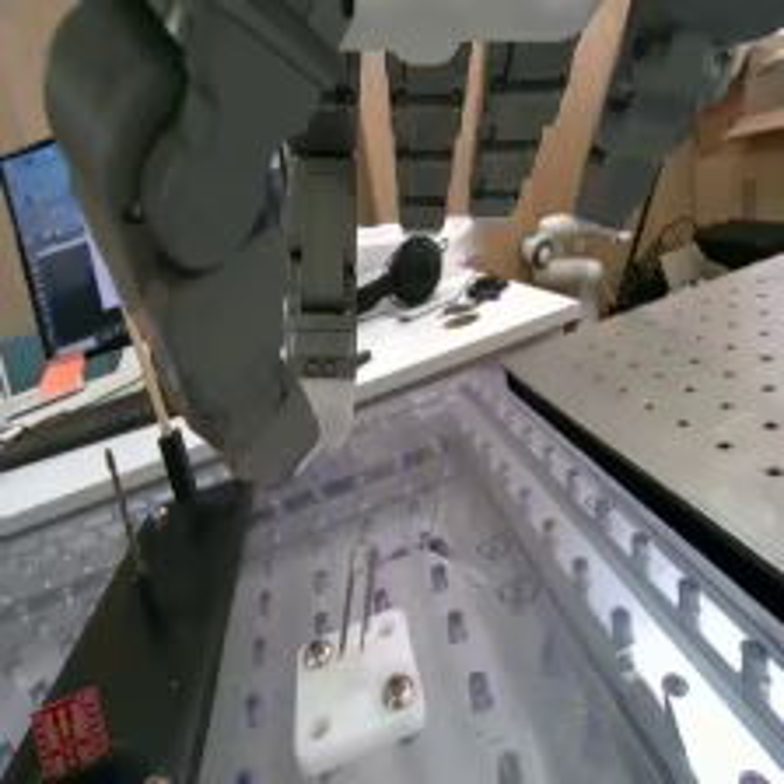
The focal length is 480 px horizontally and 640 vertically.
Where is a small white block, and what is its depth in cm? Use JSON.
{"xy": [355, 701], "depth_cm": 14.8}
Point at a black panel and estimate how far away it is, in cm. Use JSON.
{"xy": [173, 614], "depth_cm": 20.9}
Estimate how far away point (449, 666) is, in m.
0.159
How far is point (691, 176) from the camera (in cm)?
287.2
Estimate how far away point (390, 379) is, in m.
0.664
